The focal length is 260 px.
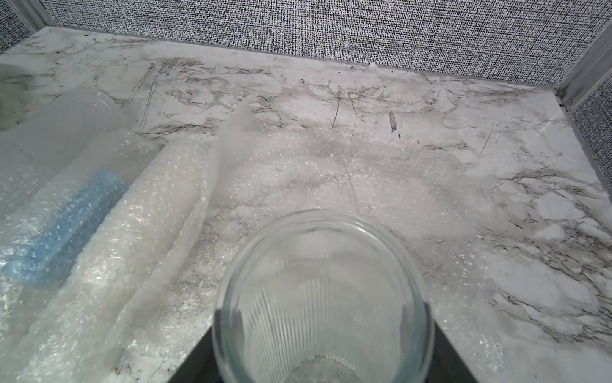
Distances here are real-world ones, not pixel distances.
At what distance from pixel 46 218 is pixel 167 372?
7.51 inches

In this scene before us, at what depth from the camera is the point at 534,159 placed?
393 mm

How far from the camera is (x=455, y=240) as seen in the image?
1.037 ft

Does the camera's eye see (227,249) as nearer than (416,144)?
Yes

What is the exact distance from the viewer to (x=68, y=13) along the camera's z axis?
608 millimetres

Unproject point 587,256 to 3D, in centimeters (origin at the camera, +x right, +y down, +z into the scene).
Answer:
(33.9, 7.3, 30.3)

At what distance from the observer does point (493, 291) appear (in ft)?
0.92

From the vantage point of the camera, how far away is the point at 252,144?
1.375 feet

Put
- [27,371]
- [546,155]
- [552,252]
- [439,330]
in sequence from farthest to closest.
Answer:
[546,155], [552,252], [27,371], [439,330]

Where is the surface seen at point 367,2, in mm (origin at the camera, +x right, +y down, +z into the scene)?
(113, -324, 458)

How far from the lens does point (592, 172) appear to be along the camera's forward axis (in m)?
0.38

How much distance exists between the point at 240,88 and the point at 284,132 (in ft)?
0.50

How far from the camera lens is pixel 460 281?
28.8 centimetres

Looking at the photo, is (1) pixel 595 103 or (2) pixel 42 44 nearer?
(1) pixel 595 103

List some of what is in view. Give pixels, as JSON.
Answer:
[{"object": "clear vase", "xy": [323, 278]}]

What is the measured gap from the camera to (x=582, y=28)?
1.379ft

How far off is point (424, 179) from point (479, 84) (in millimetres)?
289

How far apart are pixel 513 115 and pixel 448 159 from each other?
0.607 ft
